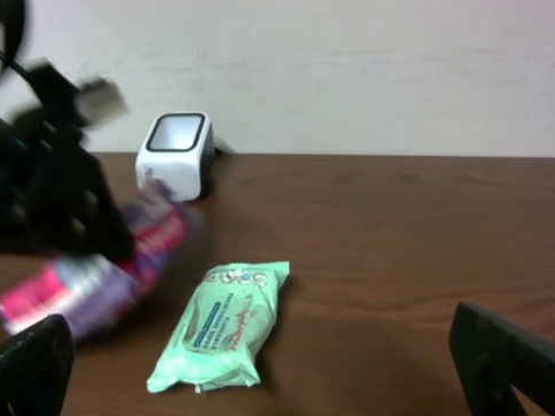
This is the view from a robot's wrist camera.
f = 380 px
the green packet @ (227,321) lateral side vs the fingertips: Left
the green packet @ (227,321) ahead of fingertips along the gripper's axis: 14.7cm
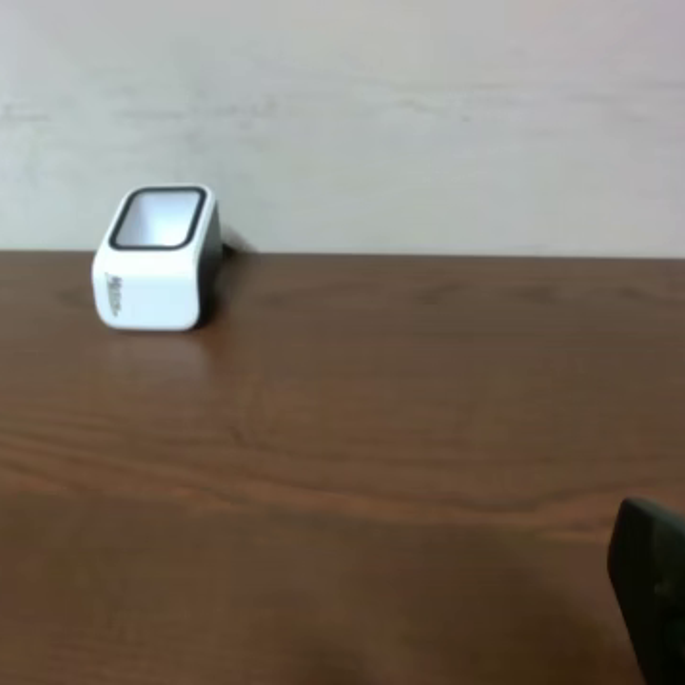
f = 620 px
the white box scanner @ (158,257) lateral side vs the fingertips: Left
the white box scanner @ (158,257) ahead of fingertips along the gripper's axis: 38.3cm
